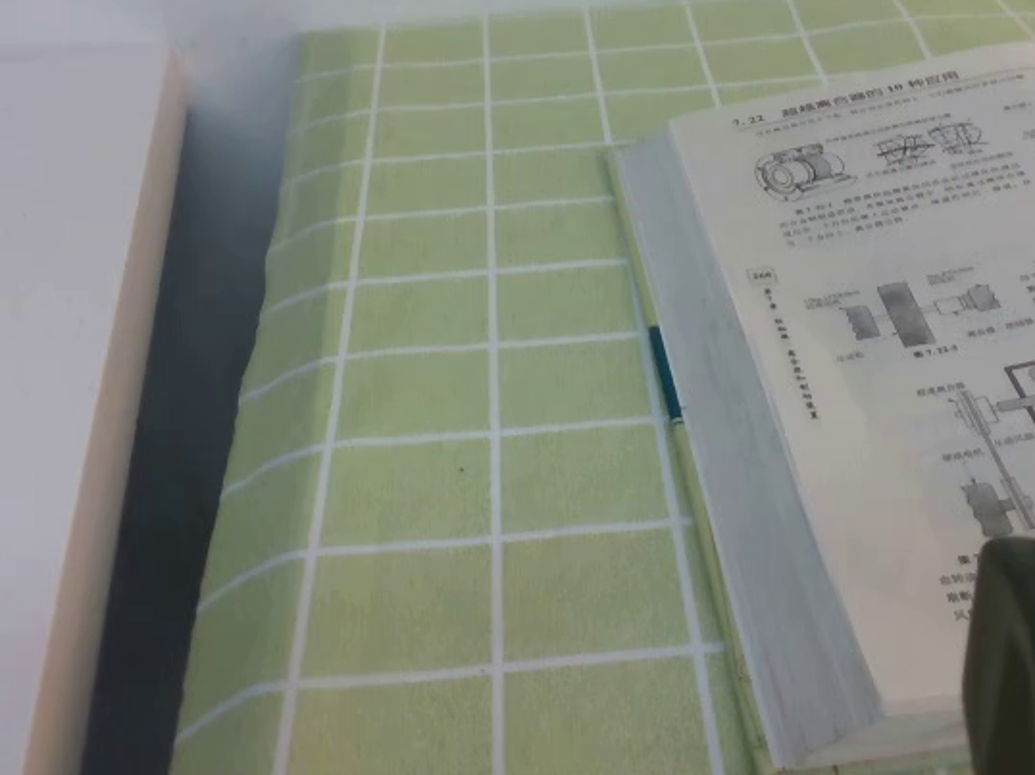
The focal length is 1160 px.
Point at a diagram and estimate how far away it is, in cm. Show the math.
Pixel: (793, 174)
Opposite edges: (758, 186), (840, 158)
Size in the image = √((840 - 758)² + (186 - 158)²) = 87 px
Physical size ≈ 3.2 cm
Depth = focal length × physical size / size in the image = 1160 × 3.2 / 87 = 42.7 cm
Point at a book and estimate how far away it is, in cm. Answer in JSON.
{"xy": [934, 283], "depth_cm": 36.3}
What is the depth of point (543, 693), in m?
0.28
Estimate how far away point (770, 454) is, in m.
0.32
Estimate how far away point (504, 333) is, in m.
0.39
